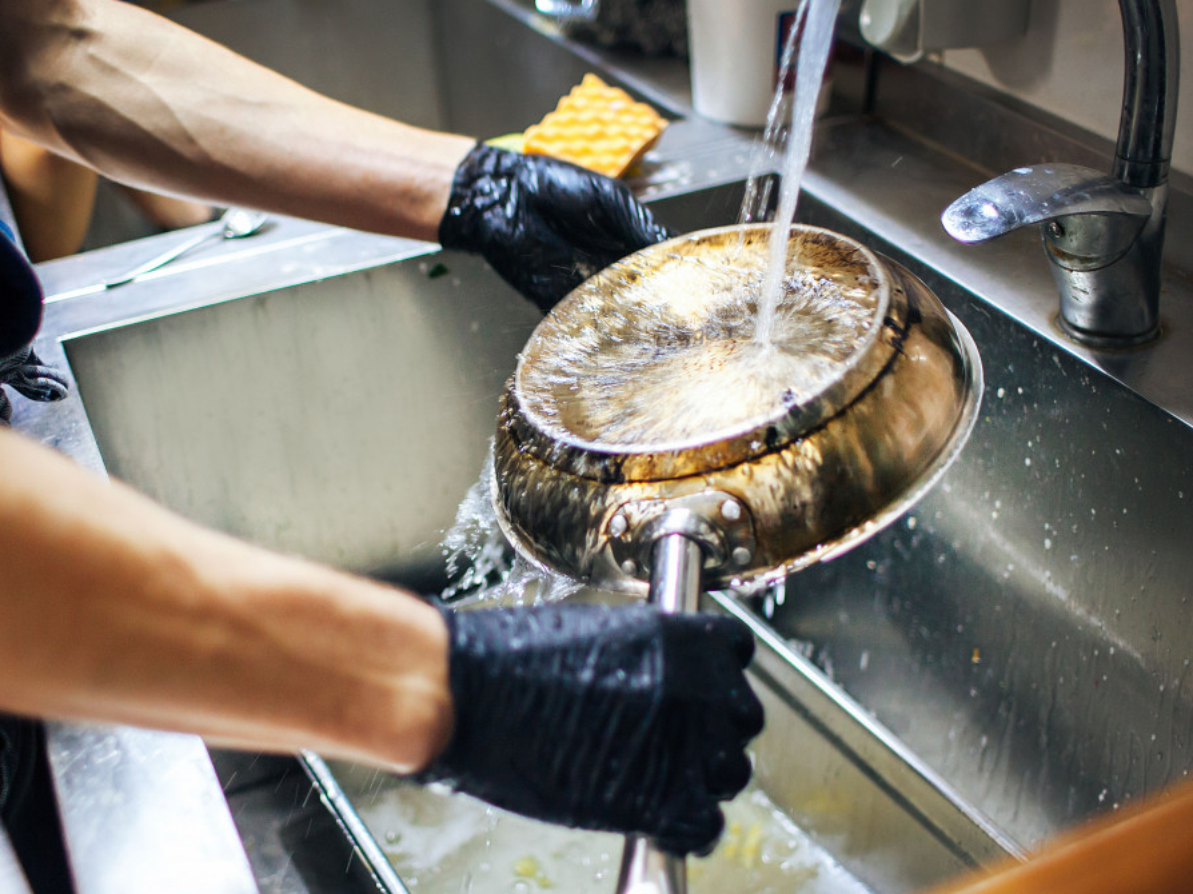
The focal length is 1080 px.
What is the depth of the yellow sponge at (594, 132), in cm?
132.5
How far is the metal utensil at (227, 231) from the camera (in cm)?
131.3
